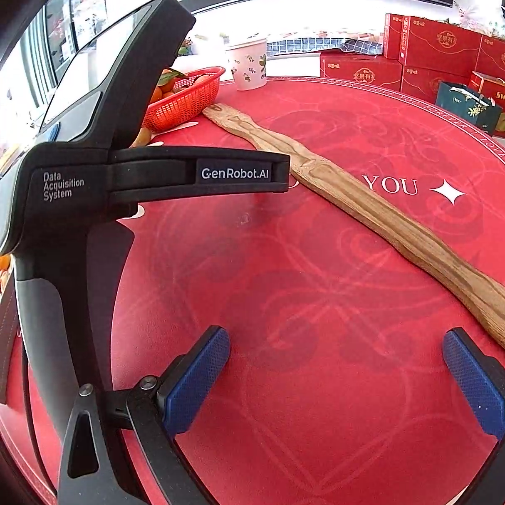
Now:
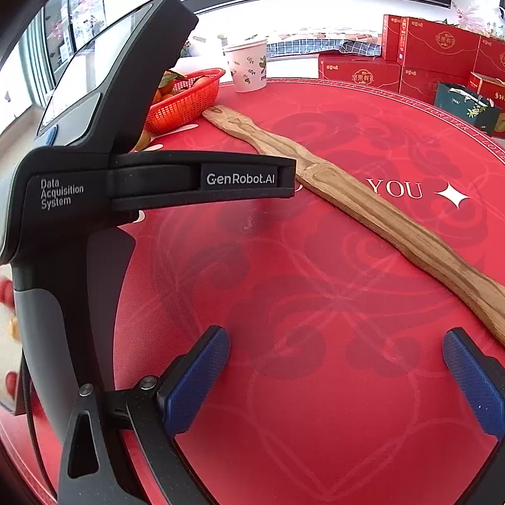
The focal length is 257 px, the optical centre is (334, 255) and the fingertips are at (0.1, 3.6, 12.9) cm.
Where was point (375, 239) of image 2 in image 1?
[369, 235]
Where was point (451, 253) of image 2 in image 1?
[445, 249]
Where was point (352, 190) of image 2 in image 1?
[347, 186]
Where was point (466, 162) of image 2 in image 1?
[463, 160]
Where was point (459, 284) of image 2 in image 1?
[453, 279]
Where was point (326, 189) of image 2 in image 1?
[322, 185]
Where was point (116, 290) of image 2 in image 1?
[114, 283]
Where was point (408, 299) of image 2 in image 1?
[401, 294]
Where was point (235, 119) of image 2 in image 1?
[234, 116]
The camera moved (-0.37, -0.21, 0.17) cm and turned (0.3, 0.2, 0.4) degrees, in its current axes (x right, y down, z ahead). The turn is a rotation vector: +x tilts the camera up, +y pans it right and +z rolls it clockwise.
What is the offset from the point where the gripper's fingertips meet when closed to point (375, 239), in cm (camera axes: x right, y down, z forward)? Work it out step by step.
Same point in image 1: (369, 235)
Lens distortion: small
Without the rotation = (369, 235) rotated by (-0.3, -0.2, -0.4) degrees = (368, 236)
Parallax in x = 368 - 375 = -7 px, too small to triangulate
Depth by eye ≈ 15.0 cm
Right of the camera = (x - centre x) * depth / focal length = (375 - 334) * 15.0 / 257 = 2.4 cm
Down from the camera = (y - centre y) * depth / focal length = (239 - 255) * 15.0 / 257 = -0.9 cm
From the fingertips = (right, down, depth) - fingertips = (2.4, -0.9, 15.0) - (0.1, 3.6, 12.9) = (2.3, -4.5, 2.1) cm
Would the fingertips close on that exact spot? no
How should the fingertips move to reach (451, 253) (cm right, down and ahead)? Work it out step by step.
Same point in image 1: (445, 249)
Lens distortion: small
Without the rotation = (445, 249) rotated by (-0.3, -0.2, -0.4) degrees = (444, 250)
Parallax in x = 444 - 451 = -7 px, too small to triangulate
Depth by eye ≈ 13.5 cm
Right of the camera ≈ 6.6 cm
Down from the camera ≈ -0.1 cm
From the fingertips = (right, down, depth) - fingertips = (6.6, -0.1, 13.5) - (0.1, 3.6, 12.9) = (6.5, -3.7, 0.6) cm
Would the fingertips close on that exact spot? no
